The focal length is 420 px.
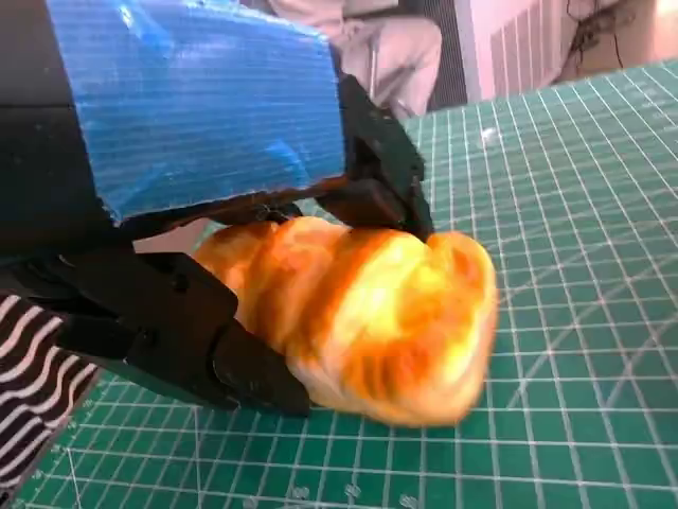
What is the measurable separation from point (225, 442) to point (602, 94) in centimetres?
27.2

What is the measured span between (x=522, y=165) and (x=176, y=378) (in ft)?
0.627

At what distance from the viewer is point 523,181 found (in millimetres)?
200

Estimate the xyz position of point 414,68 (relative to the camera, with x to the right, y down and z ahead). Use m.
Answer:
(0.242, -0.593, 1.301)

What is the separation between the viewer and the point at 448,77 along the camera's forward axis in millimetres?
1451

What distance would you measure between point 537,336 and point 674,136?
5.40 inches

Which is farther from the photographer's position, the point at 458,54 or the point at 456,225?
the point at 458,54

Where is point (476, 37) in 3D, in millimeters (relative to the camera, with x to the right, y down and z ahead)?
(445, -705, 1324)

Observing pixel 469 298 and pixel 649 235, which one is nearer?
pixel 469 298

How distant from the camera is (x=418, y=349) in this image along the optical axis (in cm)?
10.7

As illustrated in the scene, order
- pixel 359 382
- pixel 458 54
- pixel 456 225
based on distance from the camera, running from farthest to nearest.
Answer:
pixel 458 54
pixel 456 225
pixel 359 382

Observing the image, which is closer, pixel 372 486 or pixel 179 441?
pixel 372 486

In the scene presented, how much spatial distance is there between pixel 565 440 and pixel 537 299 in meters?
0.051

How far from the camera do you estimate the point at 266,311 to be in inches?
4.90

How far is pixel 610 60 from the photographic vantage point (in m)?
1.818

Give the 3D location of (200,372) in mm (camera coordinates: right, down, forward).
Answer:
(-32, 27, 97)

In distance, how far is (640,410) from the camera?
10.7 cm

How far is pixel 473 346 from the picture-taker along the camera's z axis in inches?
4.19

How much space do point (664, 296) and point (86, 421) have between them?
215 millimetres

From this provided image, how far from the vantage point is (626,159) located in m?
0.190

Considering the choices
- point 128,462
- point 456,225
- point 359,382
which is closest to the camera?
point 359,382

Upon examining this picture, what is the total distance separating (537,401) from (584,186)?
11.3 centimetres

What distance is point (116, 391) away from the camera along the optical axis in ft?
0.571
